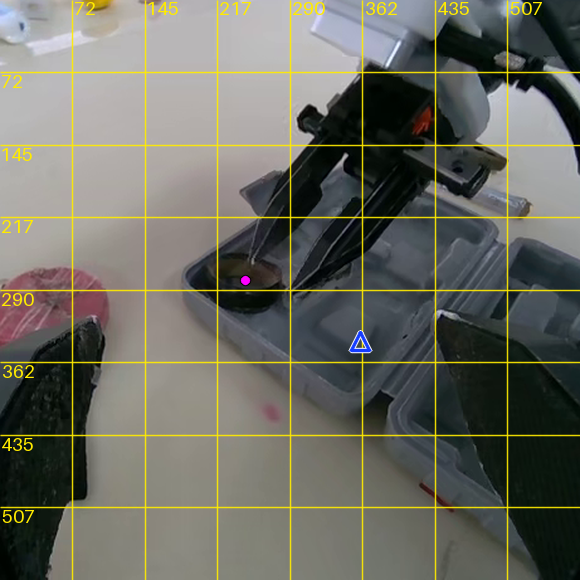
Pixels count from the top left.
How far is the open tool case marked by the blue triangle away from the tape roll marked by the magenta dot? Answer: 0.07m
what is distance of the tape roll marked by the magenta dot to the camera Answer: 0.26m
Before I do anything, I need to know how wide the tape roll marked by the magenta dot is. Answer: 0.04m
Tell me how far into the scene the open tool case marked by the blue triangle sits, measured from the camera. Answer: 0.25m
